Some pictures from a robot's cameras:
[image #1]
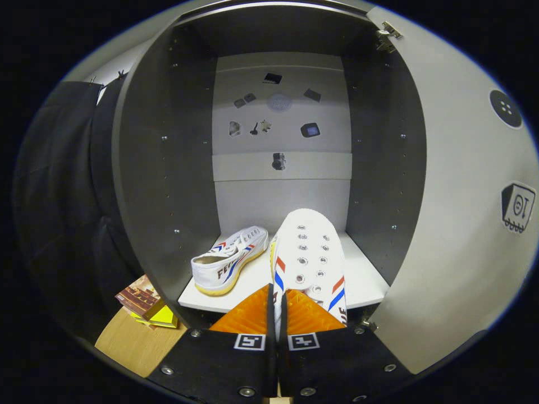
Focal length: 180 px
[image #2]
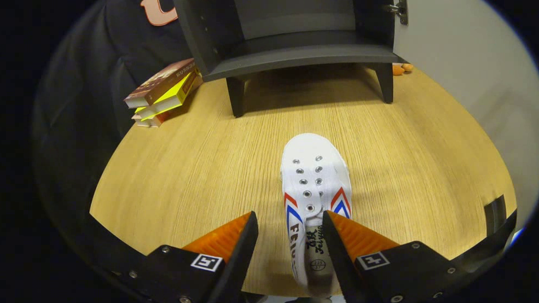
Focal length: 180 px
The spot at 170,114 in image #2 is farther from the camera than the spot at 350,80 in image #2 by 0.085 m.
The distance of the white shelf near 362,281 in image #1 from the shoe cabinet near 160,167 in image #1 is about 0.380 m.
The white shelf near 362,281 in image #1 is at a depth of 0.259 m.
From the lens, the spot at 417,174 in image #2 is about 0.201 m away.
